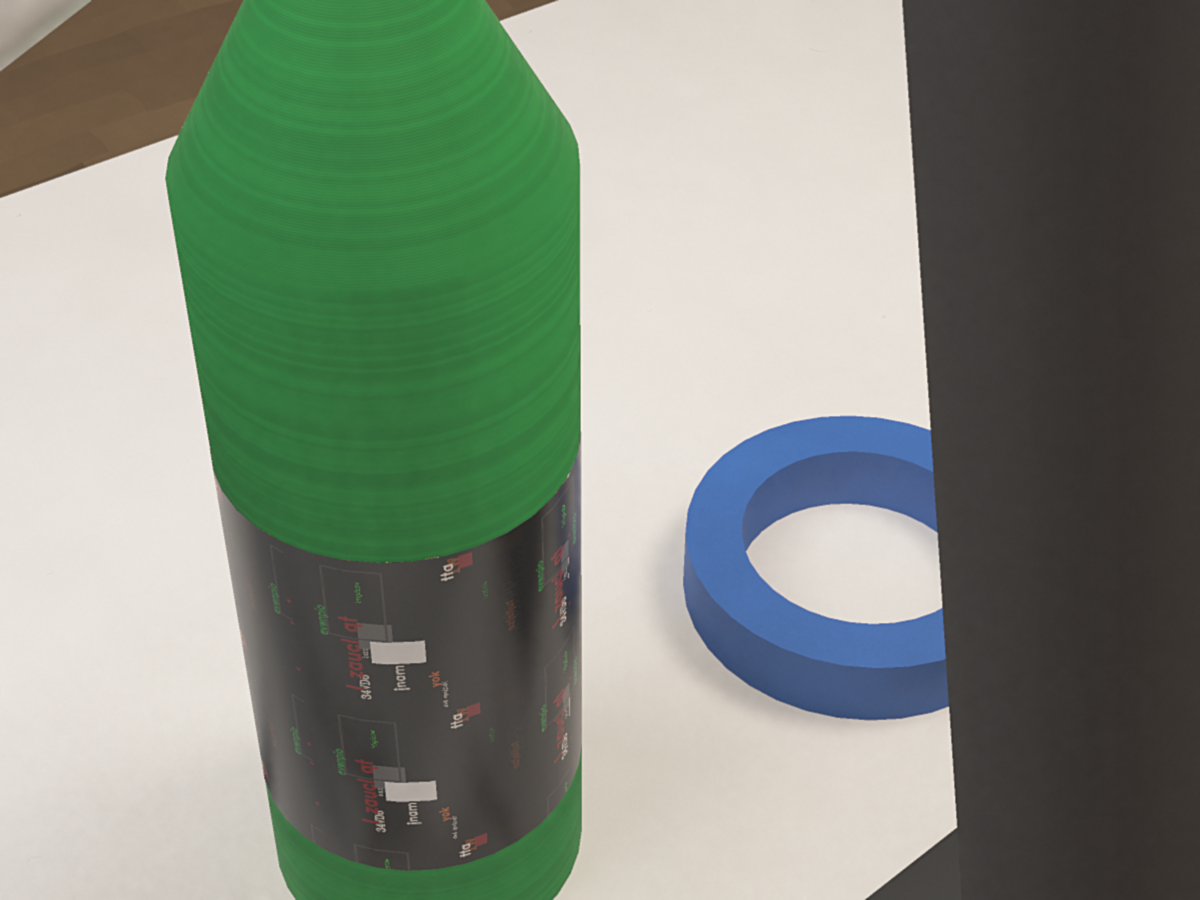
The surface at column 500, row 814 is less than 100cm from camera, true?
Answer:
Yes
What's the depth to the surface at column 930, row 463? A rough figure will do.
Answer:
Maybe 68cm.
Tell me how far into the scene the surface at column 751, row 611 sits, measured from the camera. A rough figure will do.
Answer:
I'd say 64cm.
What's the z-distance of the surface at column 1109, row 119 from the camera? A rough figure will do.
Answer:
About 20cm from the camera.
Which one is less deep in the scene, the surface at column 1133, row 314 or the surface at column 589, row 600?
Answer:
The surface at column 1133, row 314, it seems.
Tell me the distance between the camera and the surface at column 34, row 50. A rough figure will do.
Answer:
Roughly 251cm.
